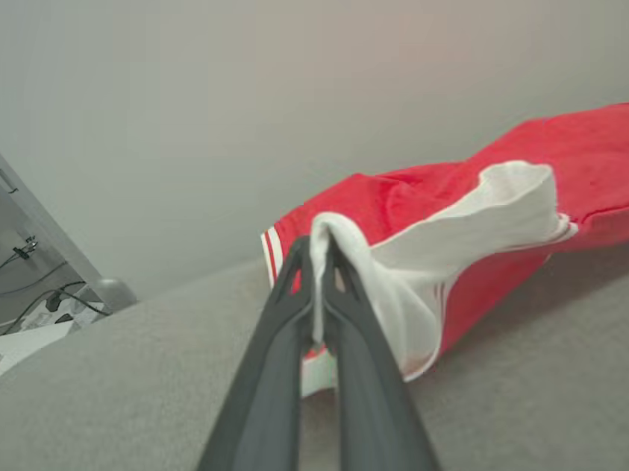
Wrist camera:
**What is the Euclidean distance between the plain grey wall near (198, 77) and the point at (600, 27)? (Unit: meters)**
0.538

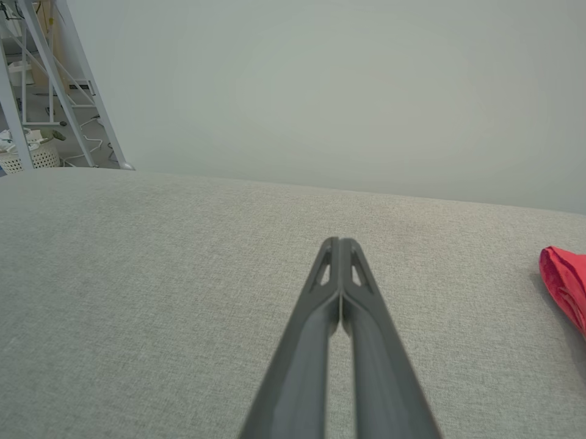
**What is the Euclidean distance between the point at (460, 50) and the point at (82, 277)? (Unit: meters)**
0.606

